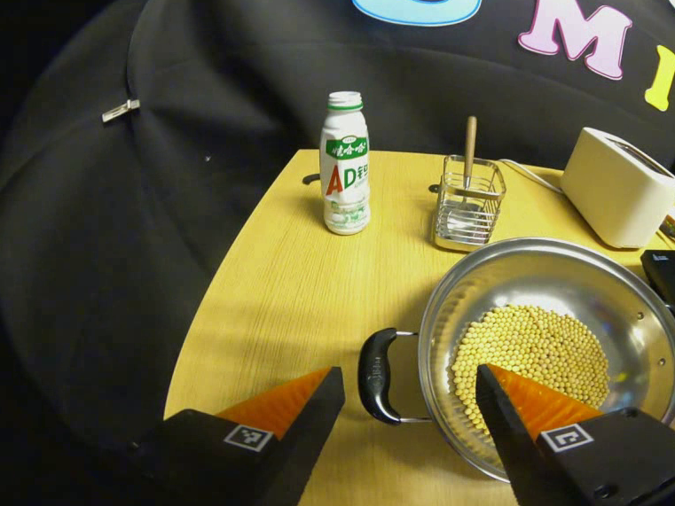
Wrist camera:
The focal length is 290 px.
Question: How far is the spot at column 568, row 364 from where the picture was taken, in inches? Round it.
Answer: 7 inches

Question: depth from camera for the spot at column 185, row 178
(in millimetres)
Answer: 608 millimetres

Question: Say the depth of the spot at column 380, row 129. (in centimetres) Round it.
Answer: 61 centimetres

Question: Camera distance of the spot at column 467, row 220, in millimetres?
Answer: 311 millimetres

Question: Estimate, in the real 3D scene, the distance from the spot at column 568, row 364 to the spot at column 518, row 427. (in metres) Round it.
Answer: 0.20 metres

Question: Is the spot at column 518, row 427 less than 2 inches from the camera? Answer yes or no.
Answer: No

